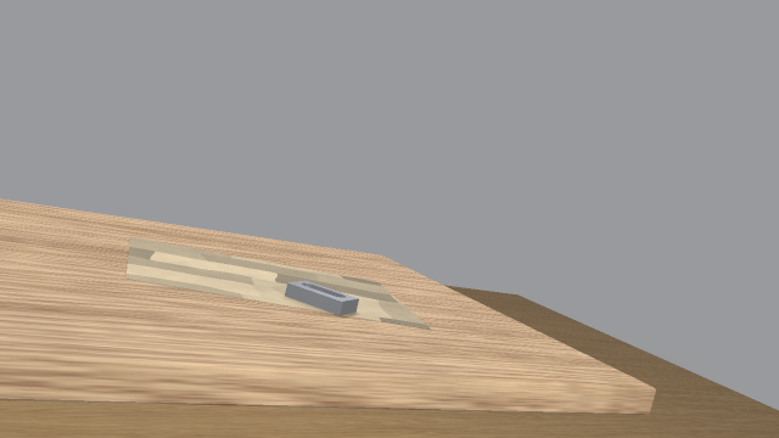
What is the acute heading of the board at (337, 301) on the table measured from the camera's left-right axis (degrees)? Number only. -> 26
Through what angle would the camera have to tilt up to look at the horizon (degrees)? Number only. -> 6
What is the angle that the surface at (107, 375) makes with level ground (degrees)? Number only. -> 90
